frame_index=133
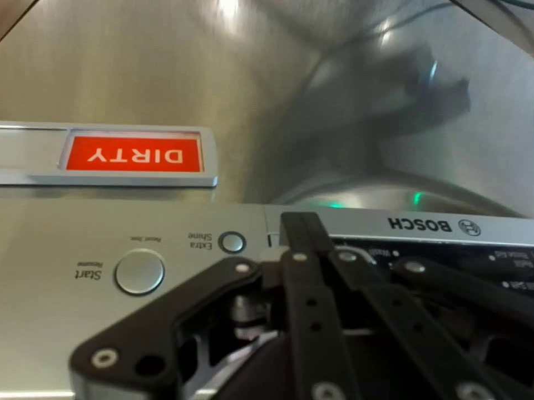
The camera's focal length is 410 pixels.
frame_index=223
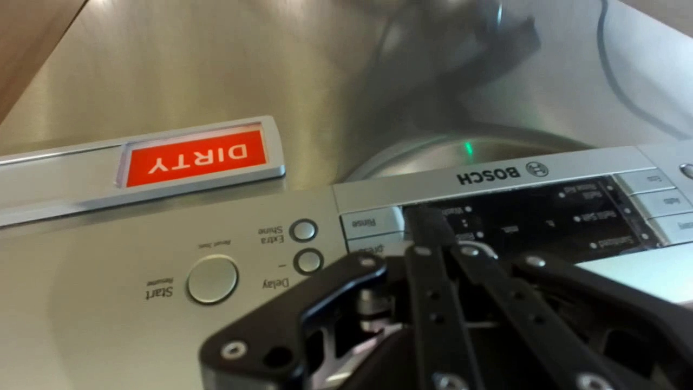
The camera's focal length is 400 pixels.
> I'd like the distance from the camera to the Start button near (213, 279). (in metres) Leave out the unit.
0.170
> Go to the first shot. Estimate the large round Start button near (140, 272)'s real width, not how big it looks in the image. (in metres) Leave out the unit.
0.022
